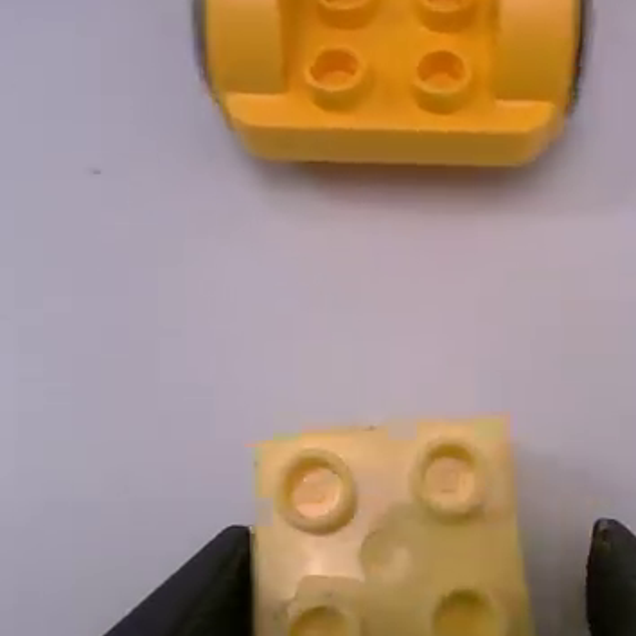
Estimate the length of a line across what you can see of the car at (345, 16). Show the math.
Real span ≈ 5.8 cm
Edge pixels: (194, 16), (584, 16)
Apparent span = 584 - 194 = 390 px
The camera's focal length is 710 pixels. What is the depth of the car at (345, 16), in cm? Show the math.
Depth = focal length · real span / apparent span = 710 · 5.8 / 390 = 10.6 cm
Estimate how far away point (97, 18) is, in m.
0.140
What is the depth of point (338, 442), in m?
0.083
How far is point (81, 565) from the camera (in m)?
0.101
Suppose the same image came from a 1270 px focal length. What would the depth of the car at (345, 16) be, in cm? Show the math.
Depth = focal length · real span / apparent span = 1270 · 5.8 / 390 = 18.9 cm
